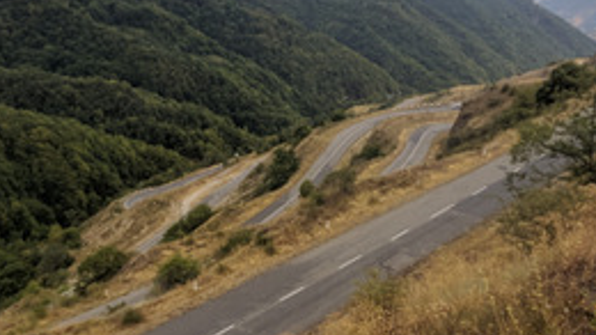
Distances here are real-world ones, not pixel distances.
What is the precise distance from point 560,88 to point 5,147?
238 ft

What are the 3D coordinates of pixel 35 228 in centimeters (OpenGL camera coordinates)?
(-3373, -784, -6918)

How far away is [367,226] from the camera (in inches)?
813

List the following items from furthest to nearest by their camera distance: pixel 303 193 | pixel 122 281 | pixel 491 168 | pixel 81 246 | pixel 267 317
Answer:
pixel 81 246 → pixel 303 193 → pixel 491 168 → pixel 122 281 → pixel 267 317

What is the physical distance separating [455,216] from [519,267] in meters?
12.5

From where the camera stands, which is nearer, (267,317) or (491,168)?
(267,317)

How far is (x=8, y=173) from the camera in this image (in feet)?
243

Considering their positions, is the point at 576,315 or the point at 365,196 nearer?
the point at 576,315

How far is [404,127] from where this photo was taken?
60.1 meters

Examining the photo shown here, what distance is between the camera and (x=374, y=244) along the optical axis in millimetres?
18625

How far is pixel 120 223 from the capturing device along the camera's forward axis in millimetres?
56159

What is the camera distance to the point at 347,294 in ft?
49.6

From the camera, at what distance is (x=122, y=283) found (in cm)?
2086

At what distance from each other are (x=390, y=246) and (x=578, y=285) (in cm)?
1201

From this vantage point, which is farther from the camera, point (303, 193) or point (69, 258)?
point (69, 258)

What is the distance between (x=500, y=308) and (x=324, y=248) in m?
12.8

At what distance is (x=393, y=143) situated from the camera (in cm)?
5470

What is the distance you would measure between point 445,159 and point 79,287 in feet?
64.8

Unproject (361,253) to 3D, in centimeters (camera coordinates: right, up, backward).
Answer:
(202, -281, -1801)

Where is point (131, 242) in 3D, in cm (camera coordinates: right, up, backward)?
(-1603, -719, -5220)

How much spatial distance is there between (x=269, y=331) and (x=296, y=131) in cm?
5760

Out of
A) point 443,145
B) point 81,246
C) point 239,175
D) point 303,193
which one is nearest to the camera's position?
point 303,193

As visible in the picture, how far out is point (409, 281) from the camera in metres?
11.6
